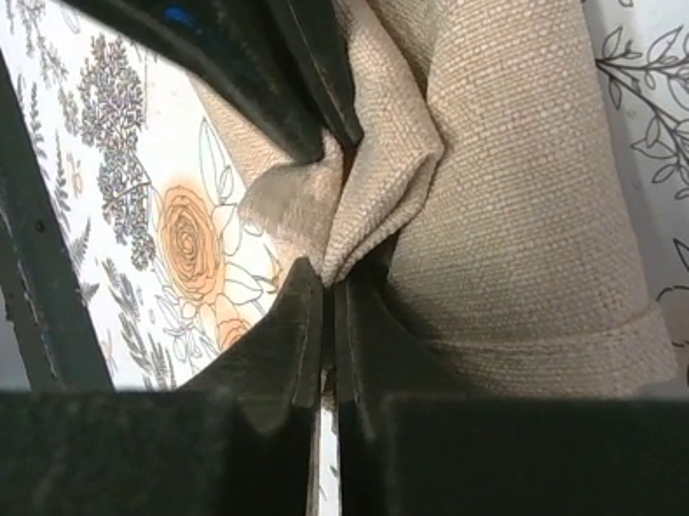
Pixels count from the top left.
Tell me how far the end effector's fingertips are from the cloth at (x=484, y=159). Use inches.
2.3 inches

